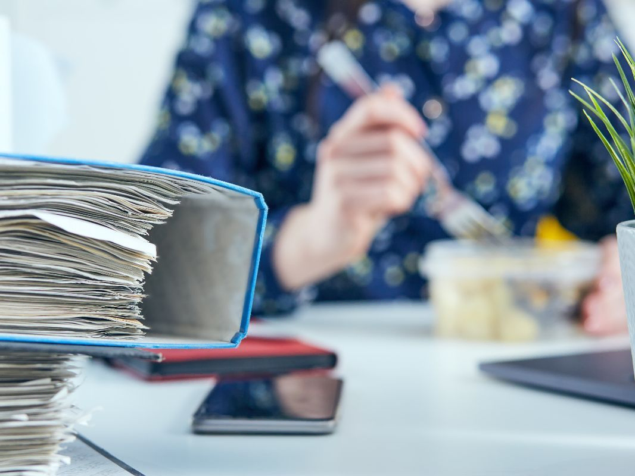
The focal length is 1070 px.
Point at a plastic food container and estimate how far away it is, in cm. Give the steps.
Location: (507, 287)
Endpoints: (430, 292), (593, 281)
Apparent size = √((593 − 430)² + (292 − 281)²) = 163 px
True size ≈ 11.5 cm
Depth = focal length × true size ÷ apparent size = 1070 × 11.5 ÷ 163 = 75.5 cm
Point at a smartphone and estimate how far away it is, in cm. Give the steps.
Location: (271, 405)
Endpoints: (194, 414), (339, 400)
Apparent size = √((339 − 194)² + (414 − 400)²) = 146 px
True size ≈ 7.2 cm
Depth = focal length × true size ÷ apparent size = 1070 × 7.2 ÷ 146 = 52.8 cm
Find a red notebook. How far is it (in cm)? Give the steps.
Location: (233, 360)
Endpoints: (111, 363), (334, 354)
Apparent size = √((334 − 111)² + (363 − 354)²) = 223 px
True size ≈ 12.8 cm
Depth = focal length × true size ÷ apparent size = 1070 × 12.8 ÷ 223 = 61.4 cm
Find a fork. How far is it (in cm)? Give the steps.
Location: (439, 179)
Endpoints: (323, 46), (487, 240)
Apparent size = √((487 − 323)² + (240 − 46)²) = 254 px
True size ≈ 20.5 cm
Depth = focal length × true size ÷ apparent size = 1070 × 20.5 ÷ 254 = 86.4 cm
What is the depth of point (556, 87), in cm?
109.6
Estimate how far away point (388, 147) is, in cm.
84.0
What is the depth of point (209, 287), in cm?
50.8
